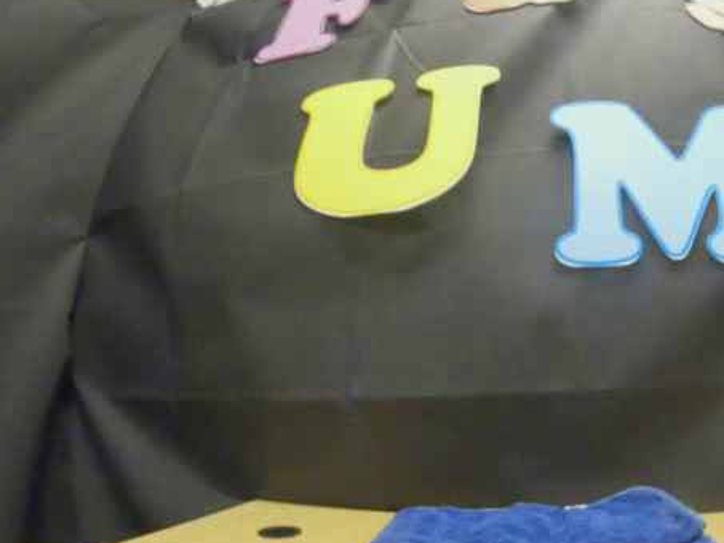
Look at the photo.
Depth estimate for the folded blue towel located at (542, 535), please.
0.411 metres
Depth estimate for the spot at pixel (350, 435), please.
0.719 metres
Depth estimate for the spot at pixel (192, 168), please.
0.964 metres
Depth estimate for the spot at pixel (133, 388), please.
0.851 metres
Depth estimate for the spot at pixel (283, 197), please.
0.860 metres
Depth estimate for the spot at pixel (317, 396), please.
0.748 metres
